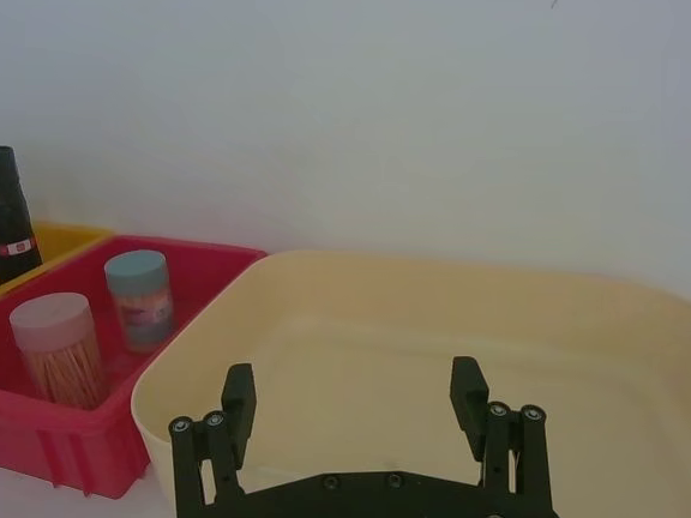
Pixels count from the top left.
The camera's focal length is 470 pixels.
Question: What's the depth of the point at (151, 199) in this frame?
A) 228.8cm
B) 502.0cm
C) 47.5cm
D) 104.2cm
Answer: C

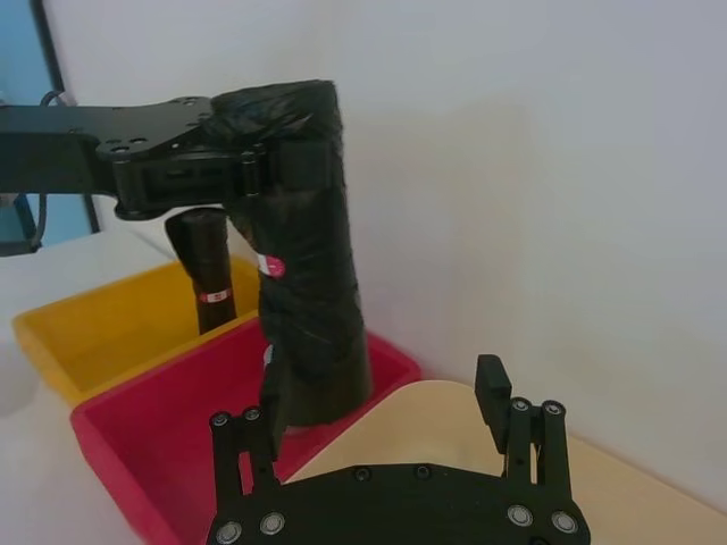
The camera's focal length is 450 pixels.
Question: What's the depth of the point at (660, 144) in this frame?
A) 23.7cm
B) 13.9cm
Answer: A

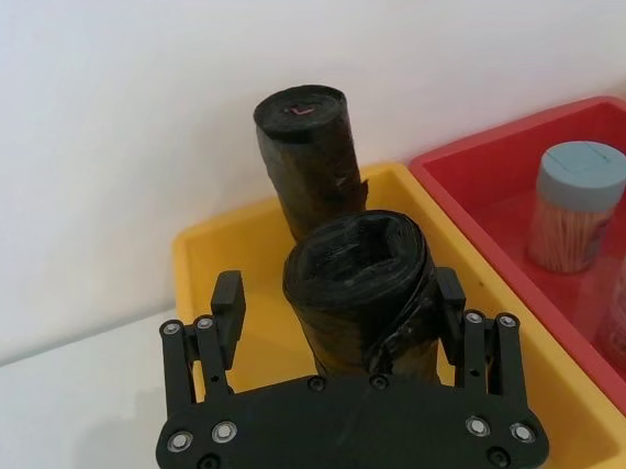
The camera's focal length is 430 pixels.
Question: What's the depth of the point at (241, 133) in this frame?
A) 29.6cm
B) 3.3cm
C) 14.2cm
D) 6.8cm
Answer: A

